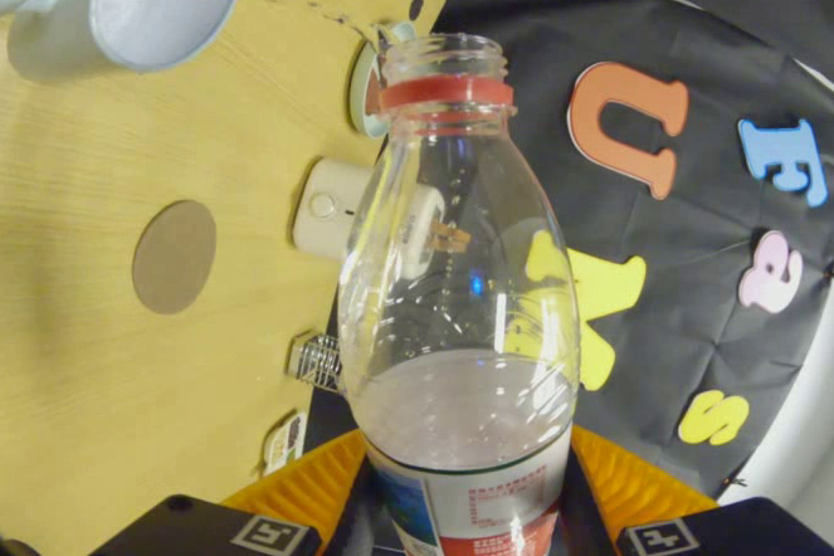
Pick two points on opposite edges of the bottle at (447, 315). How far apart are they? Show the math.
Physical size ≈ 5.8 cm
Opposite edges: (339, 315), (578, 315)
Size in the image = 578 − 339 = 239 px
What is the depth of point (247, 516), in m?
0.064
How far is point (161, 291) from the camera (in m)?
0.259
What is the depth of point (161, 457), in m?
0.266
